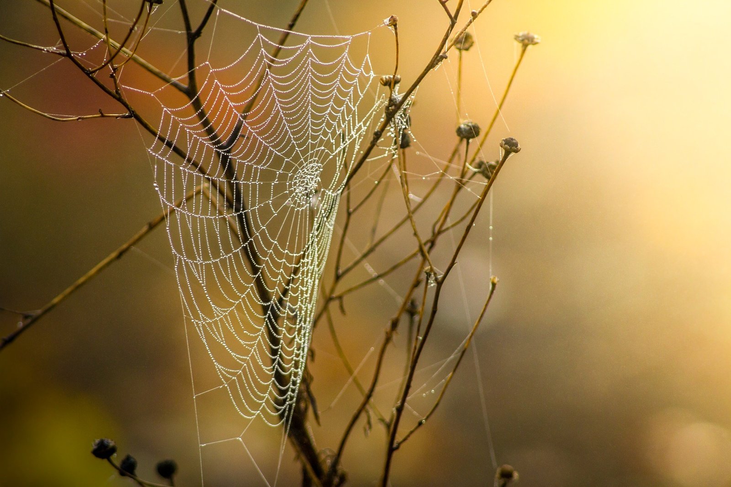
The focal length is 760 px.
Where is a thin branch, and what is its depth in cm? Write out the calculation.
Position in the image: (456, 365)
Opposite edges: (398, 448), (497, 279)
Size in the image = √((497 - 398)² + (448 - 279)²) = 196 px
True size ≈ 10.0 cm
Depth = focal length · true size / size in the image = 760 · 10.0 / 196 = 38.8 cm
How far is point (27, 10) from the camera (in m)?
0.548
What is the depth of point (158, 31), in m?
0.555
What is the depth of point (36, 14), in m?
0.551
